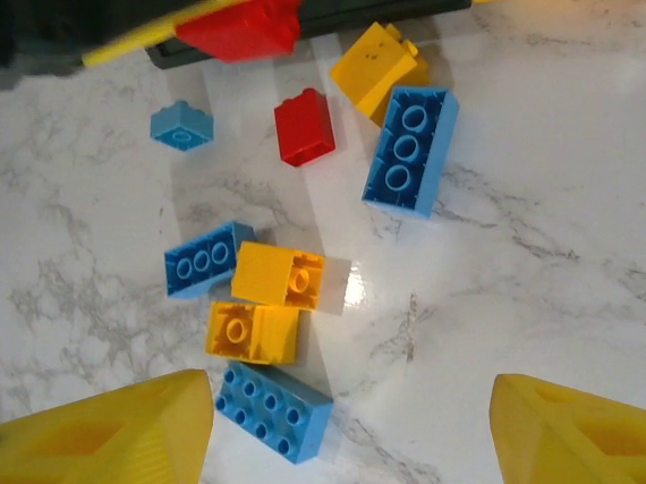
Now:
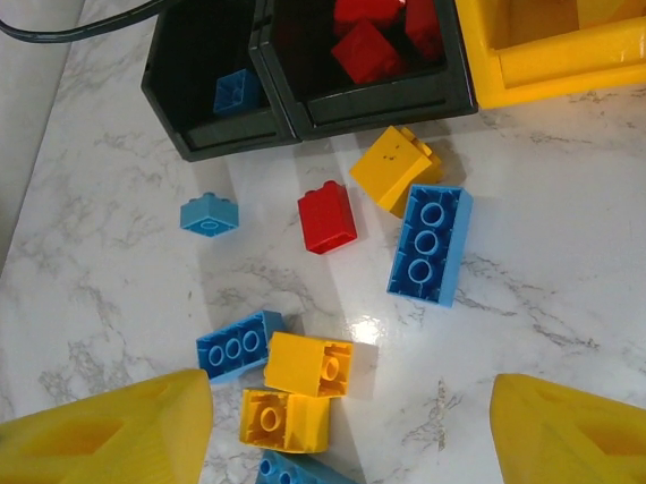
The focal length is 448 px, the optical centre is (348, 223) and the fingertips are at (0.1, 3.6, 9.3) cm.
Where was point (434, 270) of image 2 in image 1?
[412, 178]
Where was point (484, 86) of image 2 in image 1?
out of view
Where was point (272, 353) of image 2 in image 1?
[240, 263]
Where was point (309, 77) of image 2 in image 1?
out of view
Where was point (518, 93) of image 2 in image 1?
out of view
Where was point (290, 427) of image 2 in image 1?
[256, 339]
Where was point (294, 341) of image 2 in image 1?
[262, 251]
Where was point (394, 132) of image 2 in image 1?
[379, 28]
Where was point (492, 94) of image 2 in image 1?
out of view
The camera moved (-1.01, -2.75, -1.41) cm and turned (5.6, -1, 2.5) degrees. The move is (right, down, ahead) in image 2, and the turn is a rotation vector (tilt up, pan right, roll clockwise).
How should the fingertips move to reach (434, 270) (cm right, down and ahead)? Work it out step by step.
In image 1: (412, 178)
Lens distortion: small
With the camera's turn undone = (412, 178) rotated by (-5.6, 1, -2.5) degrees = (419, 219)
Disparity in y = 219 - 270 = -51 px
Pixels from centre = 219 - 223 = -4 px
Depth = (focal length × move down - pixels from centre × move ahead) / disparity = (448 × (-2.75) - (-4) × (-1.41)) / (-51) = (-1232 - 5.64) / (-51) = -1237.64 / (-51) = 24.3 cm
Right of the camera = (x - centre x) × depth / focal length = (434 - 348) × 24.3 / 448 = 4.7 cm
Down from the camera = (y - centre y) × depth / focal length = (270 - 223) × 24.3 / 448 = 2.5 cm
Offset = (right, down, depth) - fingertips = (4.7, 2.5, 24.3) - (0.1, 3.6, 9.3) = (4.6, -1.1, 15.0) cm
Between the fingers? no
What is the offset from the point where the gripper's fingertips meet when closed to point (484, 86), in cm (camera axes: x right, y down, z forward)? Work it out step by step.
In image 1: out of view, so can't triangulate
Depth by eye ≈ 22.8 cm
Right of the camera = (x - centre x) × depth / focal length = (484 - 348) × 22.8 / 448 = 6.9 cm
Down from the camera = (y - centre y) × depth / focal length = (86 - 223) × 22.8 / 448 = -7.0 cm
Offset = (right, down, depth) - fingertips = (6.9, -7.0, 22.8) - (0.1, 3.6, 9.3) = (6.8, -10.6, 13.5) cm
Between the fingers? no
